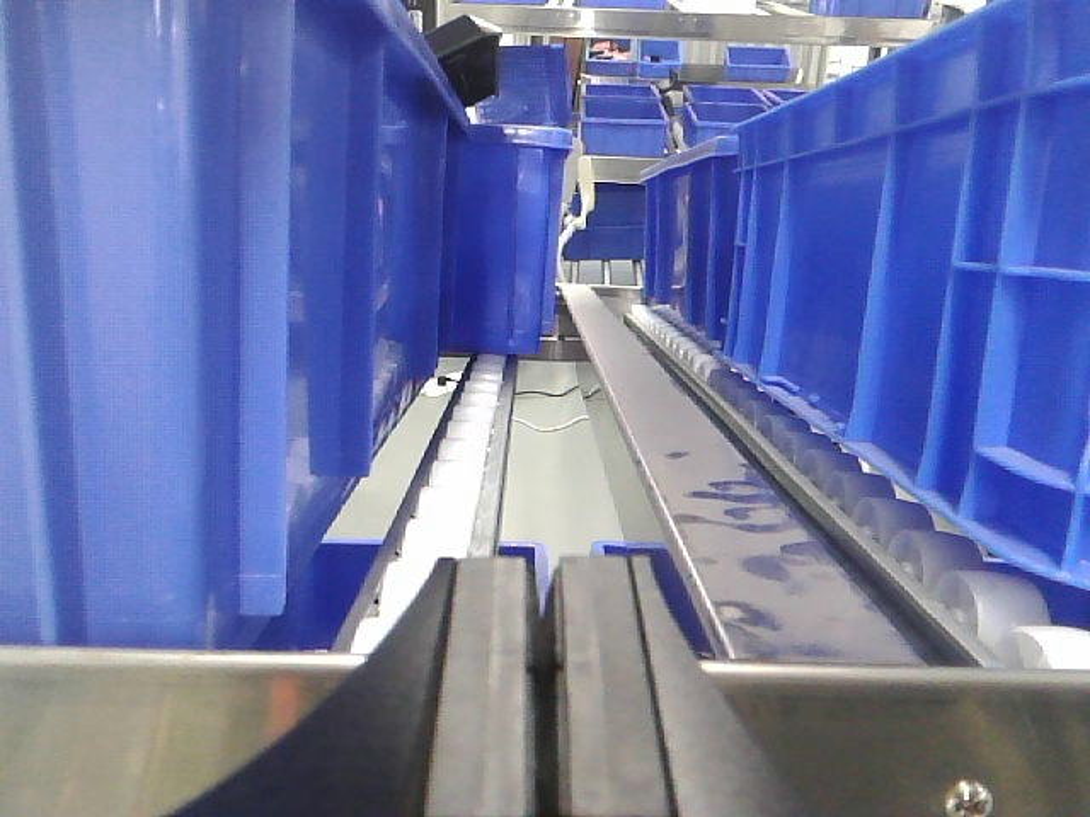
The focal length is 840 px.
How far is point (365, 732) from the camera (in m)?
0.07
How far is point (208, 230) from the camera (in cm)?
18.1
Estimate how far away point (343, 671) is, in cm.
18.2
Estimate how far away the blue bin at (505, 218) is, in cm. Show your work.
Physical size ≈ 17.2 cm
Edge pixels: (497, 352), (511, 126)
Apparent size = √((511 − 497)² + (352 − 126)²) = 226 px
Depth = focal length × physical size ÷ apparent size = 840 × 17.2 ÷ 226 = 63.9 cm
